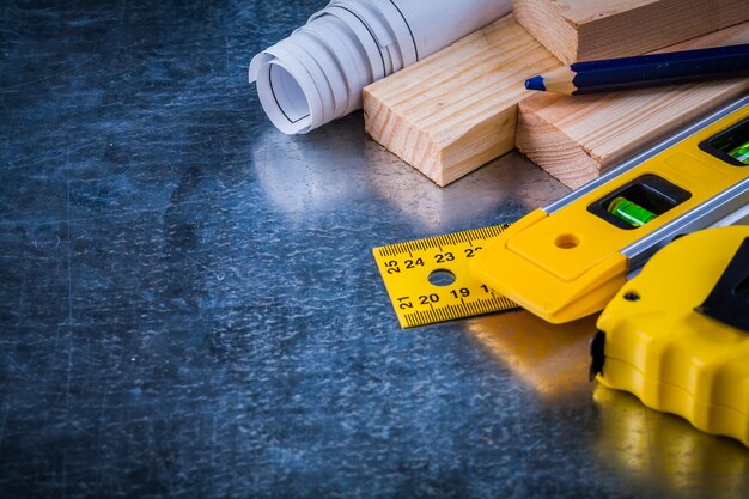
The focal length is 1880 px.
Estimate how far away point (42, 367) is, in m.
0.68
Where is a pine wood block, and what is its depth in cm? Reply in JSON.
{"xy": [457, 102], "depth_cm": 76.3}
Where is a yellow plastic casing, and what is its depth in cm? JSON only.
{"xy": [590, 243], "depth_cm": 68.0}
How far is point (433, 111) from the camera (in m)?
0.76
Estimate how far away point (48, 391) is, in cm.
67.1
